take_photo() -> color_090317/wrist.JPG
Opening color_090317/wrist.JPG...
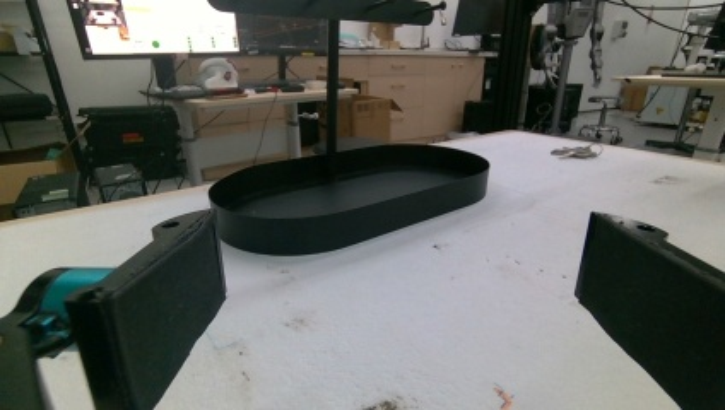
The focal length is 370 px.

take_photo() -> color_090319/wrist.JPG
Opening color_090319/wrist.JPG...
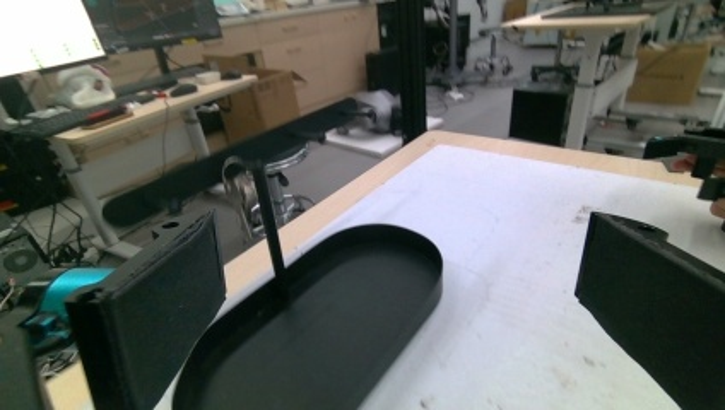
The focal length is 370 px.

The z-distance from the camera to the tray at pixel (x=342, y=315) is 0.38 m.
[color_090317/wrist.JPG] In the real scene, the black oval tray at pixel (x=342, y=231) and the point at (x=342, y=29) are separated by 2.97 m, point to point.
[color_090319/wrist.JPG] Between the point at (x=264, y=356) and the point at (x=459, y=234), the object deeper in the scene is the point at (x=459, y=234).
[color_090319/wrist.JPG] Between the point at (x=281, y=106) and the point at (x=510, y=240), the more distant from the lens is the point at (x=281, y=106).
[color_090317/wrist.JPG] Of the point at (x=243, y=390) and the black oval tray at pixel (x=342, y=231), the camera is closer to the point at (x=243, y=390).
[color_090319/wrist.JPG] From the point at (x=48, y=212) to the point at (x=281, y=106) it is 1.44 m.
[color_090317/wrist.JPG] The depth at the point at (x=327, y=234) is 0.27 m.
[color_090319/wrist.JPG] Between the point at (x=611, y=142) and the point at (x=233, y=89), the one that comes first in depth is the point at (x=233, y=89).
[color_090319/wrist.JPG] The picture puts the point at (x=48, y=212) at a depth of 2.08 m.
